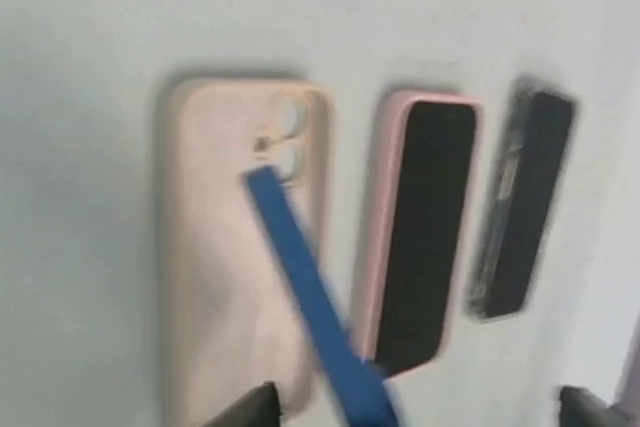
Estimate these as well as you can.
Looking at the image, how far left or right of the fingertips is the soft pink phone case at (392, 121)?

left: 13 mm

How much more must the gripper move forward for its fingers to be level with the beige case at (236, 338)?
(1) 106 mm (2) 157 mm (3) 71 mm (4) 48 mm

1

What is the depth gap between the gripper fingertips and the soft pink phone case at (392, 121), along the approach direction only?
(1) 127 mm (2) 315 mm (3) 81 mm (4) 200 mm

4

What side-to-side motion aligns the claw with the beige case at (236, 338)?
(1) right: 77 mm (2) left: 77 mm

2

